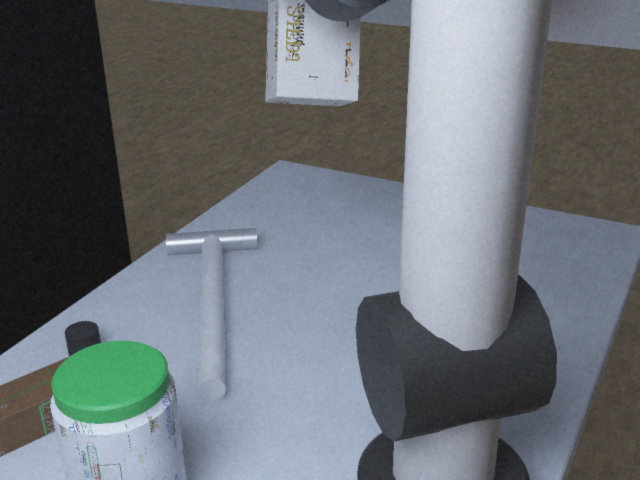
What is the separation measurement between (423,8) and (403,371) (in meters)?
0.22

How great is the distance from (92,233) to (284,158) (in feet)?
6.61

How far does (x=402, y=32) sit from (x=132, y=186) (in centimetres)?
263.3

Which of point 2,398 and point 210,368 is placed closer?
point 2,398

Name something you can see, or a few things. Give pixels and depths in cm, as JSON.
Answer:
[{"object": "hammer", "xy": [212, 297], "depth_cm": 88.6}, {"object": "jar", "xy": [117, 414], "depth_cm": 56.0}]

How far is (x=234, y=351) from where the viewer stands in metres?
0.84

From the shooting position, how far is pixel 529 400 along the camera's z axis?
56.3 cm

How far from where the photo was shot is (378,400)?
58.7 cm

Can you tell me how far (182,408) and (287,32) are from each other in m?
0.36

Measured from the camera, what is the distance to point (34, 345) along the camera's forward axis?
85.8 centimetres

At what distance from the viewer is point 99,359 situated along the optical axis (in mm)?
604

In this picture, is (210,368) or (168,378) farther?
(210,368)

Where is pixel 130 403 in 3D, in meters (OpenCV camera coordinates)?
(-0.128, 0.110, 0.562)

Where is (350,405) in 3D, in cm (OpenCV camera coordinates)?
(2.8, 15.2, 76.4)

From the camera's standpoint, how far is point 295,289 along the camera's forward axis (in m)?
0.95

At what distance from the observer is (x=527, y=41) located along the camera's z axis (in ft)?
1.47

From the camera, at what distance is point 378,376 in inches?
22.77

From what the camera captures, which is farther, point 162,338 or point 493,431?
point 162,338
